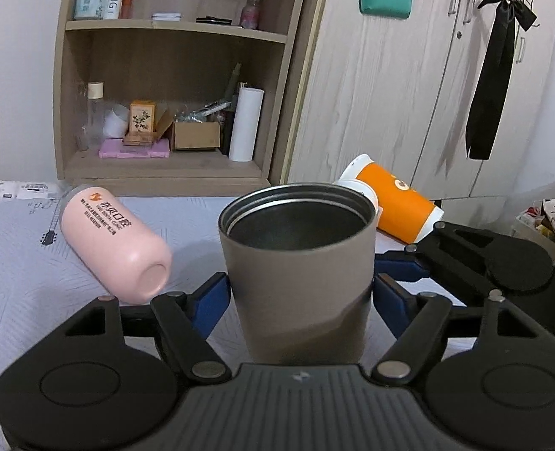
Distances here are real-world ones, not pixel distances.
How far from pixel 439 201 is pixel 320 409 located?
1.051 meters

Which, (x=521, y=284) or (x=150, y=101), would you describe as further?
(x=150, y=101)

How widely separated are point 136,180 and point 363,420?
2.157 ft

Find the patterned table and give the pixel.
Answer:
(8,282)

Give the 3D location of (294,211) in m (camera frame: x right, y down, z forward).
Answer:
(0.009, -0.007, 0.162)

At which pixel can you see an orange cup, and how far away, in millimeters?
(392, 201), 376 millimeters

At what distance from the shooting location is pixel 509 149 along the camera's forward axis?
3.255 feet

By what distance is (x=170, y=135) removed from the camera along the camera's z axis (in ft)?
2.450

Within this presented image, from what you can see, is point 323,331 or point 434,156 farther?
point 434,156

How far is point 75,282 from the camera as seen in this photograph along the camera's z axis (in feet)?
0.755

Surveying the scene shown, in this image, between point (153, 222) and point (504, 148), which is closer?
point (153, 222)

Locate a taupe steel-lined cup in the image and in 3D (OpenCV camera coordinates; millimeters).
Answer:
[297,274], at (7, 17, 111)

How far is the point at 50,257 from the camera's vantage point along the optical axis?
0.244 m

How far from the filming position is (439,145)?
80.6cm

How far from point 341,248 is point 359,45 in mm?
618

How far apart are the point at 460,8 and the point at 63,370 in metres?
0.949

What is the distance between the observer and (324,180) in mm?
730

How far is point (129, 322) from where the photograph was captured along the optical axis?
0.292 feet

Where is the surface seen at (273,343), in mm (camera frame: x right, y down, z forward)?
(-2, 50, 128)

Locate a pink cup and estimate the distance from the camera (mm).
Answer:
(115, 241), 206 mm

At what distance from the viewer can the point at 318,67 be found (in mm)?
573
